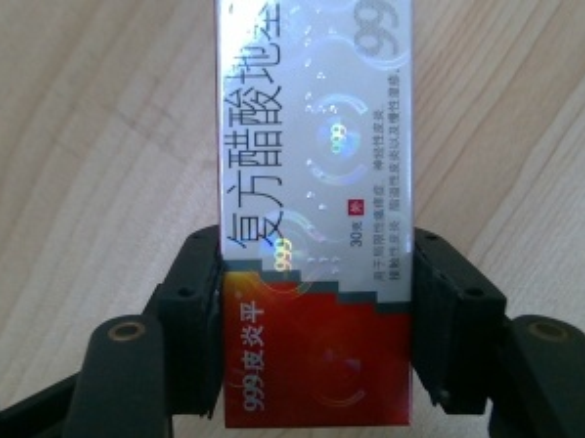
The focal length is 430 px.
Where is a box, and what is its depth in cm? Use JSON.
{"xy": [315, 55], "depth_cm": 8.8}
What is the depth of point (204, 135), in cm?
13.3
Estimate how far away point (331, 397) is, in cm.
9.1
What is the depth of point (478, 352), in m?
0.073
